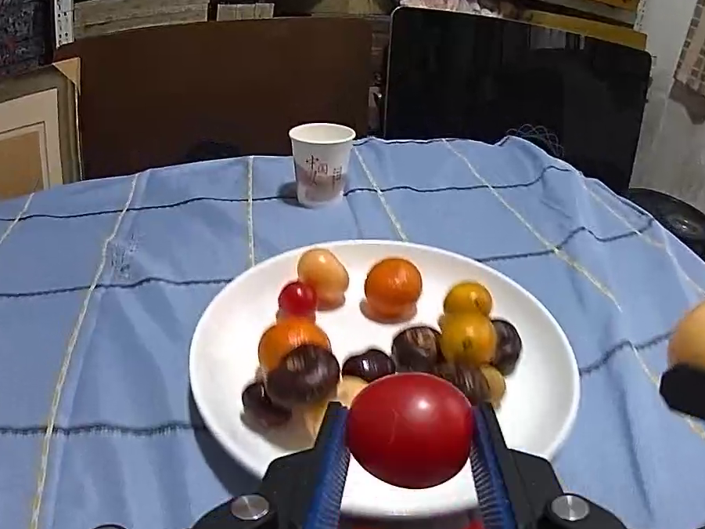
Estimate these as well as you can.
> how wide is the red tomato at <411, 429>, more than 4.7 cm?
no
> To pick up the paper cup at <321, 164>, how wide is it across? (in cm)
about 6 cm
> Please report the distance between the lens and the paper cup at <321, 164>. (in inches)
about 20 in
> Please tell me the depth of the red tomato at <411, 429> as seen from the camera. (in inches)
about 4 in
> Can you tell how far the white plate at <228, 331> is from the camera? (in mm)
about 321 mm
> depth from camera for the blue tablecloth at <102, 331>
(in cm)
about 33 cm
